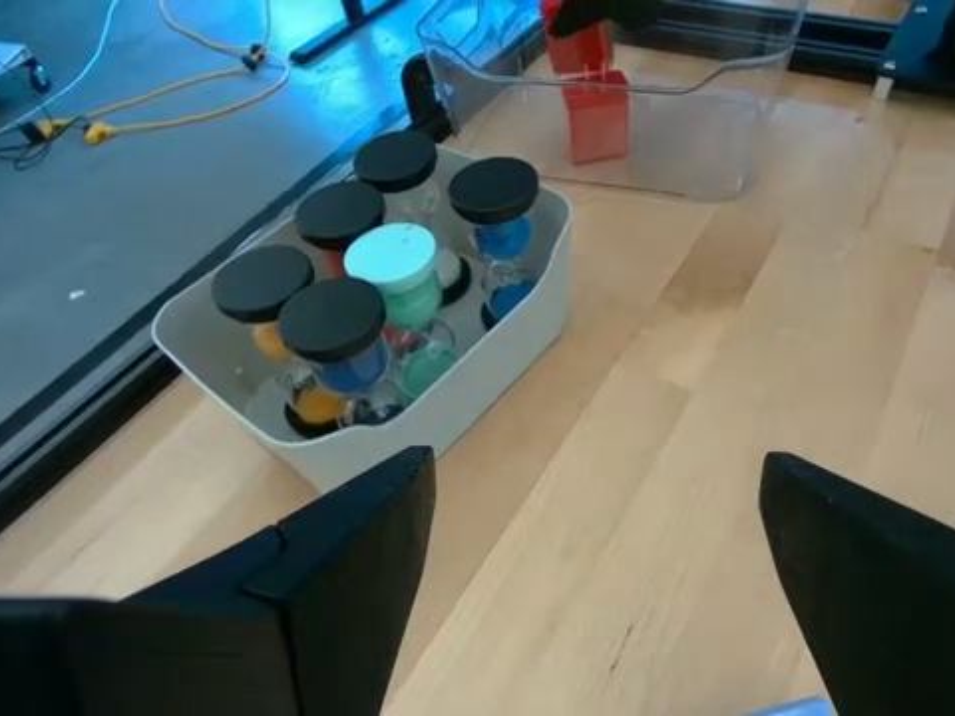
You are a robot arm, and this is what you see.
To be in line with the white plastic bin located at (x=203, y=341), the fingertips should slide 188 millimeters left.
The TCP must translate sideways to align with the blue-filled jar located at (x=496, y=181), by 31 millimeters left.
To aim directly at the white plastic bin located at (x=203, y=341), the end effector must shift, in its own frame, down.
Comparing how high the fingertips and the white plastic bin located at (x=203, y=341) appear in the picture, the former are lower.
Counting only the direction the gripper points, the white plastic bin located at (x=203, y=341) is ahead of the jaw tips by 229 millimeters.
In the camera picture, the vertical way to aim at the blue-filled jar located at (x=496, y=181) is up.
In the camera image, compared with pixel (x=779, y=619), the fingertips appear higher.
